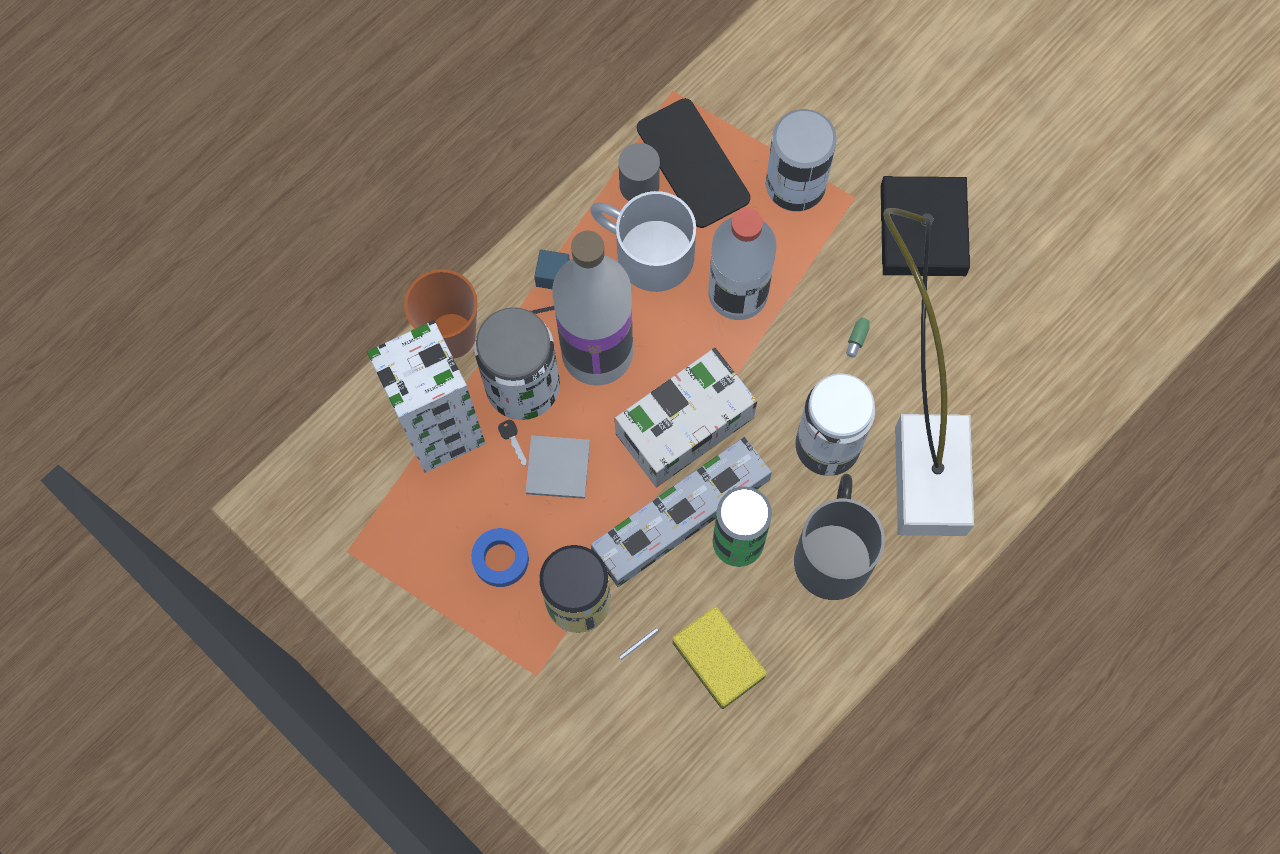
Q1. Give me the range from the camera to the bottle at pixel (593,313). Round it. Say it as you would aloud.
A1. One hundred seventy-four centimetres

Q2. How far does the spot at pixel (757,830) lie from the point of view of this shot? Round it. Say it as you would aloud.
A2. Two hundred fifty-six centimetres

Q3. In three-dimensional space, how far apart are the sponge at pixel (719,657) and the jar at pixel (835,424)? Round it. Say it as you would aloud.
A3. Twenty-six centimetres

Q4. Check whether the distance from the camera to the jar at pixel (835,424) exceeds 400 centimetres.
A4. No

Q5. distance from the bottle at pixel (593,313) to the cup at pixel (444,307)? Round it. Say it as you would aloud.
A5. Twenty-six centimetres

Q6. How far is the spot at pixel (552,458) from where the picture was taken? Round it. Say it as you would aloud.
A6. One hundred ninety centimetres

